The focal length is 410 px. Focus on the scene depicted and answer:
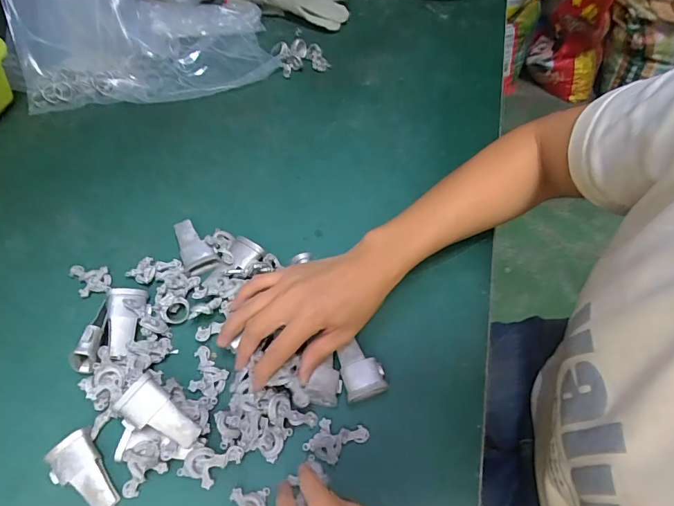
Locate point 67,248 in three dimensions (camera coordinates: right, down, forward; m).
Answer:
(-0.284, -0.005, 0.430)

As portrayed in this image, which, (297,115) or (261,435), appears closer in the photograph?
(261,435)

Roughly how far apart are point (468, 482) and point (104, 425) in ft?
0.975

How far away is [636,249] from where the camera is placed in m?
0.249

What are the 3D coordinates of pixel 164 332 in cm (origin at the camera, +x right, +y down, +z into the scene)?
(-15.8, 7.2, 37.5)

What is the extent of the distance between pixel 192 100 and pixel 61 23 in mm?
196

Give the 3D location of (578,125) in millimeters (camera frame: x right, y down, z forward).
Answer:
(189, -100, 328)

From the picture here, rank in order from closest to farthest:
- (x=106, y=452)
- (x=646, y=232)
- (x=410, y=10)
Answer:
(x=646, y=232) < (x=106, y=452) < (x=410, y=10)

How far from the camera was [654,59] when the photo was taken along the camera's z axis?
1.392 m

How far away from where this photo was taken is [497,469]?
1.562 feet

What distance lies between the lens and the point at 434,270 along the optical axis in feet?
1.316

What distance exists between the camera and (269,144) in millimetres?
497

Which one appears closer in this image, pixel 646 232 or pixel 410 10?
pixel 646 232

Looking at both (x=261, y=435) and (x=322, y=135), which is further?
(x=322, y=135)

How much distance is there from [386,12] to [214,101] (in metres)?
0.310

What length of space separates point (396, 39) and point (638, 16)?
1244mm

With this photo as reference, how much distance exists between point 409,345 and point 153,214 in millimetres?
307

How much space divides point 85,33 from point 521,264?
1187mm

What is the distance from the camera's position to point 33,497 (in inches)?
12.59

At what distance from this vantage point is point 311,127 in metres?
0.517

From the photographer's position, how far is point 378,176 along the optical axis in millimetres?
482

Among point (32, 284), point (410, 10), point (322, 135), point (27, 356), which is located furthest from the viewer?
point (410, 10)

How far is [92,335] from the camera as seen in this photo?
342 millimetres
